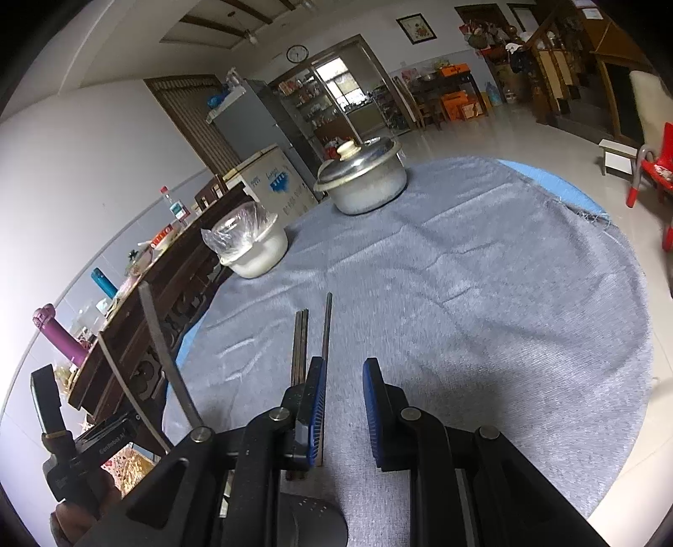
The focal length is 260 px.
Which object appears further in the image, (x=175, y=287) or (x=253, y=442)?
(x=175, y=287)

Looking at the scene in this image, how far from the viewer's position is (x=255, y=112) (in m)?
2.22

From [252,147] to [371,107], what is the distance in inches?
107.40

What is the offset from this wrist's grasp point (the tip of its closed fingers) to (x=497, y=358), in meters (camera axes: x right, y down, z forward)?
(0.134, 0.017, 0.060)

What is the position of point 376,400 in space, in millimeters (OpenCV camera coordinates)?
(13, 38, 89)

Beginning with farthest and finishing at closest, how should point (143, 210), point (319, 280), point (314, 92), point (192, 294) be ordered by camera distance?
point (314, 92) → point (143, 210) → point (192, 294) → point (319, 280)

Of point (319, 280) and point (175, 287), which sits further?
point (175, 287)

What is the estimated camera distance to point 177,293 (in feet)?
1.94

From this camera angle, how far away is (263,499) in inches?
1.76

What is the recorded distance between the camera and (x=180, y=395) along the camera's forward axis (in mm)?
106

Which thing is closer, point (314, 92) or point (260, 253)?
point (260, 253)

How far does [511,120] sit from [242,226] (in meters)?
3.44

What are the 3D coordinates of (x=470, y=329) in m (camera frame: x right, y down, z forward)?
(0.124, 0.031, 0.225)

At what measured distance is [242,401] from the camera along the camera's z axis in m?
0.32

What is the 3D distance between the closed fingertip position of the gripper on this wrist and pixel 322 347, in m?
0.19

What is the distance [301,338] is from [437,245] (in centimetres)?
22.6

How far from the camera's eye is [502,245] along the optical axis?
270 mm

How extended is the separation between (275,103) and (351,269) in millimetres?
3268

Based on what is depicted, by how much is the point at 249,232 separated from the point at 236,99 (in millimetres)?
2784

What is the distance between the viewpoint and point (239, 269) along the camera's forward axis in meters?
0.57

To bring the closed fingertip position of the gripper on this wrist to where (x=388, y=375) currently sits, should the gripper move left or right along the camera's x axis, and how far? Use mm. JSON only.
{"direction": "right", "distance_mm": 45}

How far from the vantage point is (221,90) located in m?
2.58

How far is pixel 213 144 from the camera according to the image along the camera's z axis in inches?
89.66

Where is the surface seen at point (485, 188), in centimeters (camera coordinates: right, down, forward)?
(24.9, -18.8, 36.8)

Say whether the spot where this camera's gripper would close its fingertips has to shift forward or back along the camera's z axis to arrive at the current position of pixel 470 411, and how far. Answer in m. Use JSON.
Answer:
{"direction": "forward", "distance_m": 0.045}

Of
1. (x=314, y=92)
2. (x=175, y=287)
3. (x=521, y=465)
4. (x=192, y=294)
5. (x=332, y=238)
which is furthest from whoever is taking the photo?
(x=314, y=92)

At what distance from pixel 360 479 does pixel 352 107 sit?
513.5 cm
